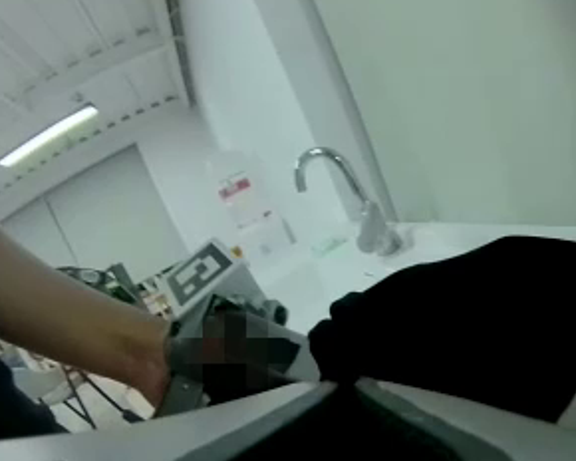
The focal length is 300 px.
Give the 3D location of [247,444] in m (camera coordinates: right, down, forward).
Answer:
(-0.012, 0.054, 0.068)

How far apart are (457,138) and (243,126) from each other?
1.353 m

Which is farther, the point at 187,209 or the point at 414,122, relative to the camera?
the point at 187,209

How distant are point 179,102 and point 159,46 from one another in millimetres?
1609

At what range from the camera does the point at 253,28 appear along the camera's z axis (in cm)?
83.0

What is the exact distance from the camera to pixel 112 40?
2366mm

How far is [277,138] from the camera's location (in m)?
1.129

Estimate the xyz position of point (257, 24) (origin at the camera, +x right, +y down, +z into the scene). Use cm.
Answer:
(-11.2, -60.0, 79.0)

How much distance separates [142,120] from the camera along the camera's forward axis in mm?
4099

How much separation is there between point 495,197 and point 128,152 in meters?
4.685

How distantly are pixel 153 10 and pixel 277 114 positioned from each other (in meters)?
2.268

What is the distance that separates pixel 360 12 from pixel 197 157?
12.767 ft

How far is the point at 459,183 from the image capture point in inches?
22.35

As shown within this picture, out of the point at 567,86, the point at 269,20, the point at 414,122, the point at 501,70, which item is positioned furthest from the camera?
the point at 269,20

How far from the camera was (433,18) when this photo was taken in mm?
427

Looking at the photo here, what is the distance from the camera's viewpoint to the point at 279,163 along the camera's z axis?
50.77 inches

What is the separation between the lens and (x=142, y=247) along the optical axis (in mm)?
4289

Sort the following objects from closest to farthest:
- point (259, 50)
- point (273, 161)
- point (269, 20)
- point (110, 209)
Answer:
point (269, 20) < point (259, 50) < point (273, 161) < point (110, 209)

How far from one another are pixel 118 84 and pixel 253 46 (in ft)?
10.164

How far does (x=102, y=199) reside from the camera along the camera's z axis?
4173 mm

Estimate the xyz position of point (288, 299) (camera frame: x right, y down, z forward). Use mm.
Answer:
(0, 189, 820)

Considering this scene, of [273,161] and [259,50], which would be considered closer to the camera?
[259,50]

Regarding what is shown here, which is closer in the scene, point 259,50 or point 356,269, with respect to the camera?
point 356,269
